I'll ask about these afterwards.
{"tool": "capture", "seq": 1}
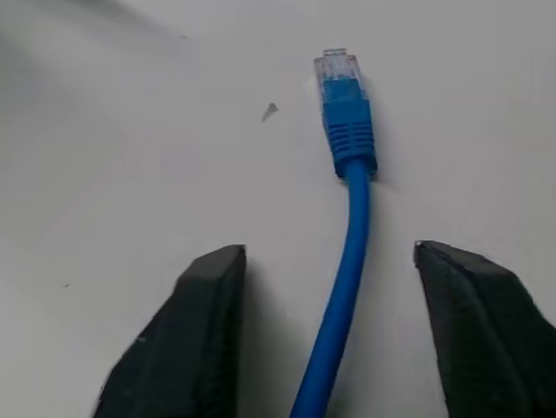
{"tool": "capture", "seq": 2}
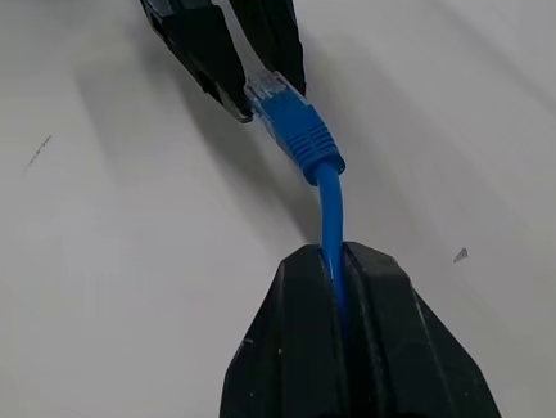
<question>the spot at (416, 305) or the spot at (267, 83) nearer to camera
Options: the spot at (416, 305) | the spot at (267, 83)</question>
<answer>the spot at (416, 305)</answer>
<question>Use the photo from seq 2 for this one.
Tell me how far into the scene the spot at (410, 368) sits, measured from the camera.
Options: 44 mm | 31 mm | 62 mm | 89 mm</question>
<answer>62 mm</answer>
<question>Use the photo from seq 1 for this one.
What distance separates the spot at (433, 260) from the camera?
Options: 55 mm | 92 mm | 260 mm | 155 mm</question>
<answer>92 mm</answer>
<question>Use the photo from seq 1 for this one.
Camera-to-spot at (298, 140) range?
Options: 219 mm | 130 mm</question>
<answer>130 mm</answer>
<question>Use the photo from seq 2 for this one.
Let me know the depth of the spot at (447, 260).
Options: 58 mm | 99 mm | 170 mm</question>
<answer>170 mm</answer>
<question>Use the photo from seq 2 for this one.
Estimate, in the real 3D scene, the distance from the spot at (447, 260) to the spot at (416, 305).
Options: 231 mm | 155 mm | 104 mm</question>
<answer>104 mm</answer>
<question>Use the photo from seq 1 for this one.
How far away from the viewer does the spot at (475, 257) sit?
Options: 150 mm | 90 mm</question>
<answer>90 mm</answer>
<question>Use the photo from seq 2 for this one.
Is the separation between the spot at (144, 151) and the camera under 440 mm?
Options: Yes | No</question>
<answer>Yes</answer>
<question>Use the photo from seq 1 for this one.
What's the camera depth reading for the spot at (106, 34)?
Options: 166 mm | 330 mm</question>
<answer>166 mm</answer>
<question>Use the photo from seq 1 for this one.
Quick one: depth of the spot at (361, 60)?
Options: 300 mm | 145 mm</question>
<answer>145 mm</answer>
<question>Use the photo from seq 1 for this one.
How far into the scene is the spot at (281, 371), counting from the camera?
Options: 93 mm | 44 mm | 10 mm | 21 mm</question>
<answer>93 mm</answer>
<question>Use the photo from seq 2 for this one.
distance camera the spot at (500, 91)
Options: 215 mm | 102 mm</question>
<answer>215 mm</answer>
